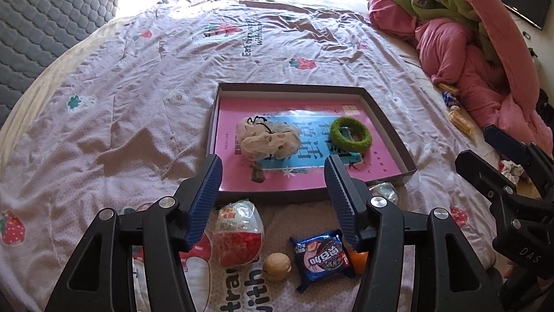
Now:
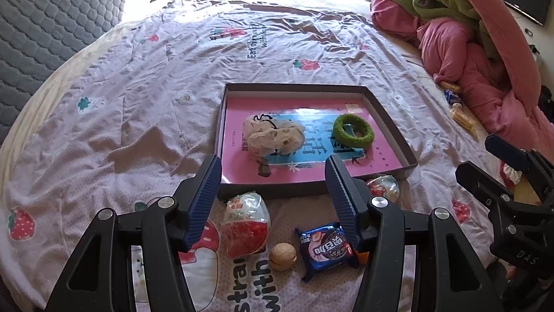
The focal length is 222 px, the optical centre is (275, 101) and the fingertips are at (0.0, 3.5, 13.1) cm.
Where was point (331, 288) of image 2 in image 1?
[327, 298]
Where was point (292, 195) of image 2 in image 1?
[287, 203]
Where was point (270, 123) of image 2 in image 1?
[264, 126]
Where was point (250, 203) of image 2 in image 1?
[243, 212]
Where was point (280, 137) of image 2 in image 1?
[275, 142]
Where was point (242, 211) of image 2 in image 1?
[234, 221]
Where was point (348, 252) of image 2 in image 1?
[344, 263]
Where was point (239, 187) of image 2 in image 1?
[231, 193]
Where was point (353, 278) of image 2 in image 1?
[348, 288]
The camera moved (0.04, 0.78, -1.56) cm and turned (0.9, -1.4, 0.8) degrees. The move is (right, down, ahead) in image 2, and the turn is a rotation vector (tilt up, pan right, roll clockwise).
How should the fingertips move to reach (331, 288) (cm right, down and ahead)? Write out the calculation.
Same point in image 1: (327, 298)
Lens distortion: too large to triangulate
Depth by eye ≈ 17.4 cm
Right of the camera ≈ 6.2 cm
Down from the camera ≈ 20.6 cm
Offset = (right, down, depth) - fingertips = (6.2, 20.6, 17.4) - (0.0, 3.5, 13.1) = (6.2, 17.1, 4.3) cm
Would closing now pinch that exact spot? no
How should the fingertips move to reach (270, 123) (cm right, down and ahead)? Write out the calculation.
Same point in image 1: (264, 126)
Lens distortion: small
Without the rotation = (264, 126) rotated by (-0.9, 1.4, -0.8) degrees = (270, 130)
Shift in y = 130 - 123 = 7 px, too small to triangulate
Depth by eye ≈ 30.8 cm
Right of the camera = (x - centre x) · depth / focal length = (270 - 275) · 30.8 / 222 = -0.7 cm
Down from the camera = (y - centre y) · depth / focal length = (123 - 101) · 30.8 / 222 = 3.1 cm
Offset = (right, down, depth) - fingertips = (-0.7, 3.1, 30.8) - (0.0, 3.5, 13.1) = (-0.7, -0.4, 17.7) cm
Would closing now pinch that exact spot? no
